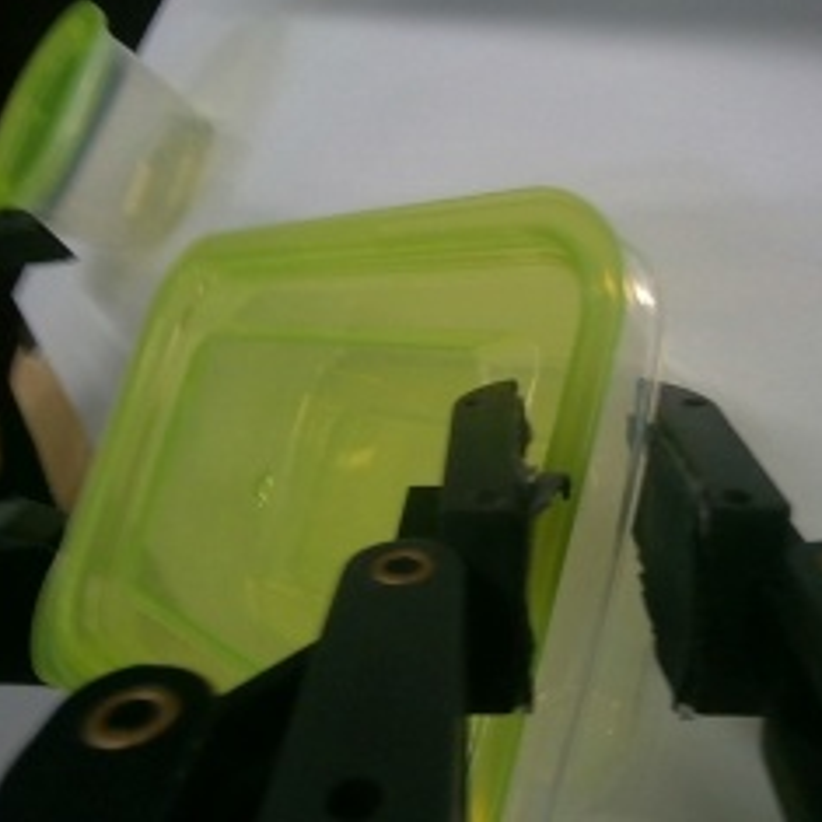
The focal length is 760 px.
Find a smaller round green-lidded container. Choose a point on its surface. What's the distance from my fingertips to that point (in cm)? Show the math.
Where the fingertips would meet: pixel (573, 445), depth ≈ 11.2 cm
Smaller round green-lidded container: pixel (96, 131), depth ≈ 30.0 cm
Forward = object depth - fingertip depth = 30.0 - 11.2 = 18.8 cm
Right of the fingertips ≈ -17.4 cm
Down from the fingertips ≈ -11.4 cm
Total distance = √(forward² + right² + down²) = √(18.8² + (-17.4)² + (-11.4)²) = 28.0 cm
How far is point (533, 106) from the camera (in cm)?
20.5
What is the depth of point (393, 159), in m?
0.241
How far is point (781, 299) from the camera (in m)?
0.142
